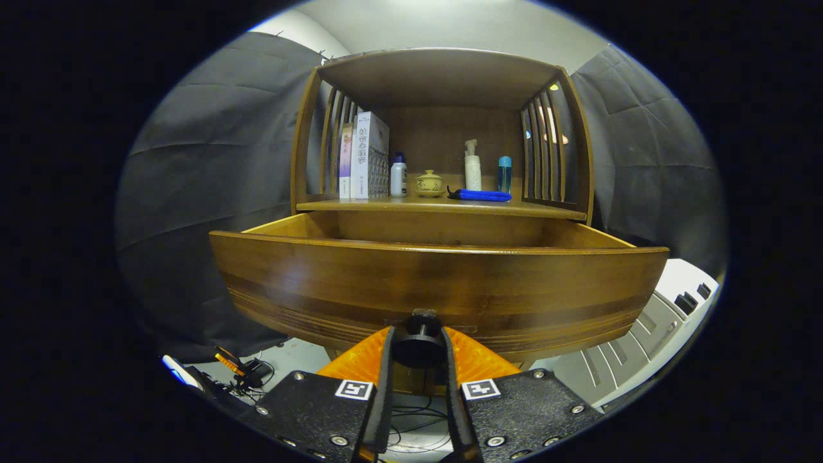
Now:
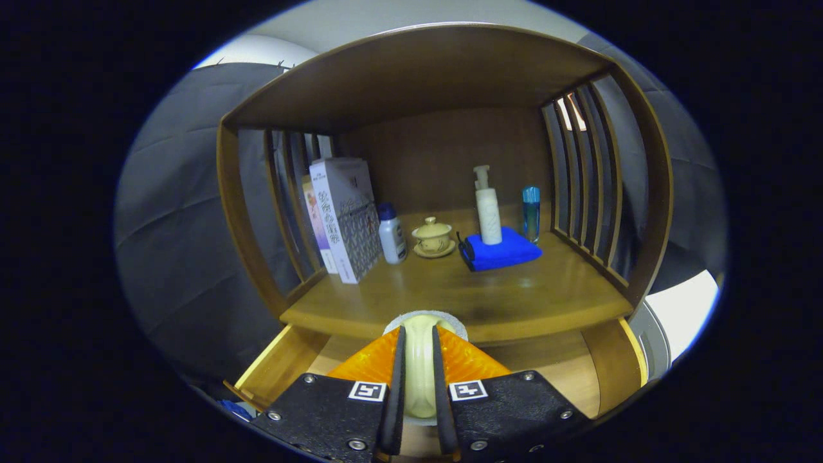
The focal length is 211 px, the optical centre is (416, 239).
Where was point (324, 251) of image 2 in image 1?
[343, 178]
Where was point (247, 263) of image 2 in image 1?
[297, 152]
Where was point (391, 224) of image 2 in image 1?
[401, 165]
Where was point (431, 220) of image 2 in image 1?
[429, 171]
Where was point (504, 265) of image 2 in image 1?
[482, 199]
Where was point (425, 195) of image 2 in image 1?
[427, 160]
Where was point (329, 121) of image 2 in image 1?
[372, 95]
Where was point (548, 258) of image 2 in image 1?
[516, 202]
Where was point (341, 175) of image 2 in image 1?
[375, 125]
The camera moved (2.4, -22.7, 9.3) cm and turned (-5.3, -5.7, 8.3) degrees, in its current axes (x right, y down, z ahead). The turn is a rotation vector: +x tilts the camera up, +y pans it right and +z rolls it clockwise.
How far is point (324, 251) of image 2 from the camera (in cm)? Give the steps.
Same point in image 1: (343, 178)
Lens distortion: too large to triangulate
Estimated depth ~ 40.5 cm
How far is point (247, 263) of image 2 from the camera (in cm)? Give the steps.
Same point in image 1: (297, 152)
Lens distortion: too large to triangulate
Estimated depth ~ 23.1 cm
